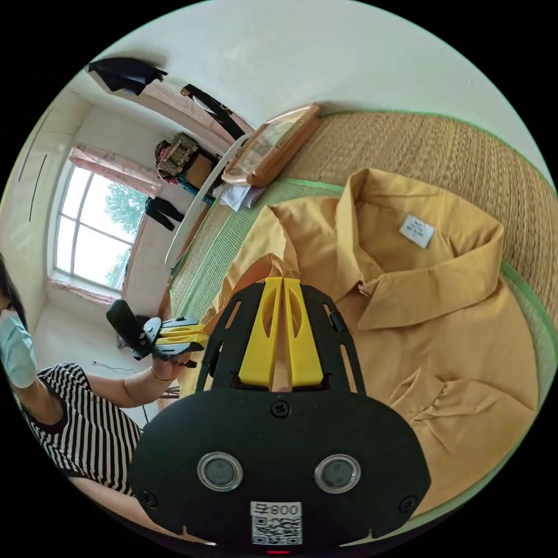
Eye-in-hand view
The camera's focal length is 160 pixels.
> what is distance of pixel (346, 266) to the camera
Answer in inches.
10.4
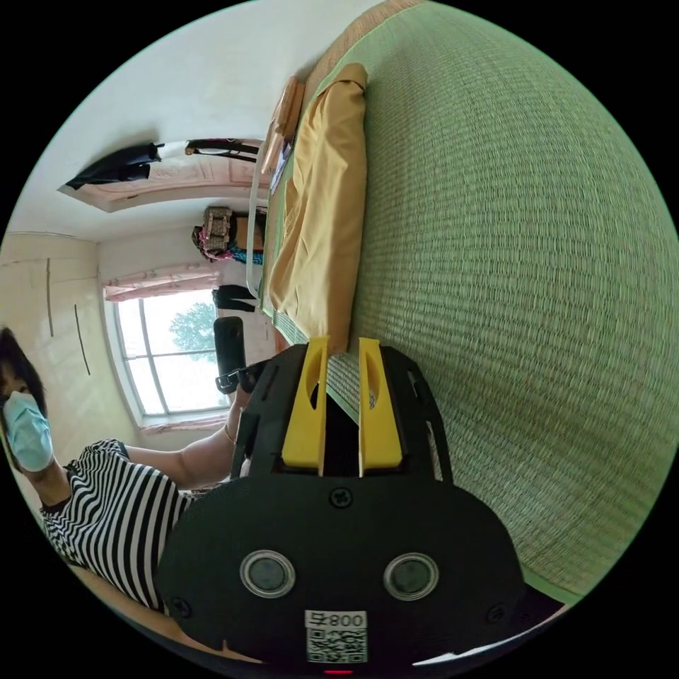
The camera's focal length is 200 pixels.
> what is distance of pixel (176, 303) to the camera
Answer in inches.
120.6
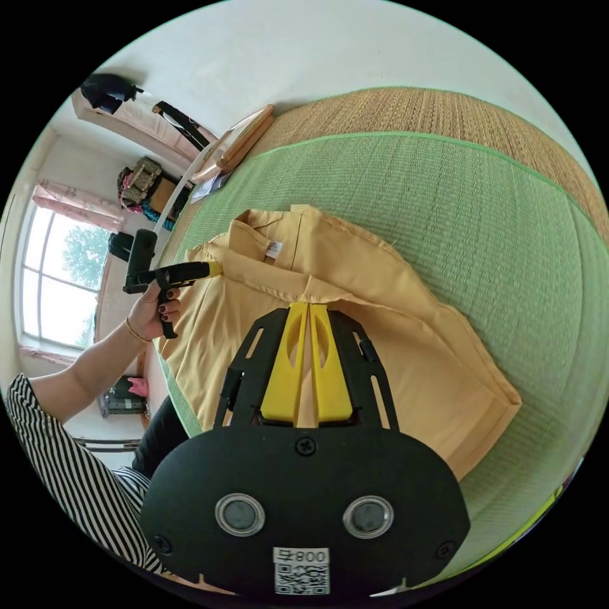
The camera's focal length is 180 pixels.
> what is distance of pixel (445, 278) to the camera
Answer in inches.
7.5
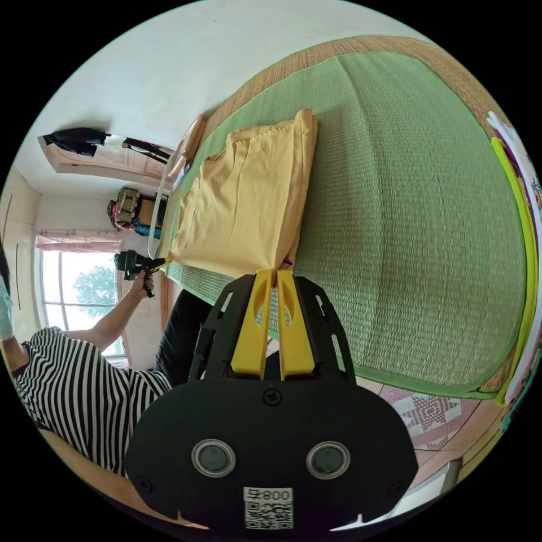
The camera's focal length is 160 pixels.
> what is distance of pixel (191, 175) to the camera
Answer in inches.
32.5
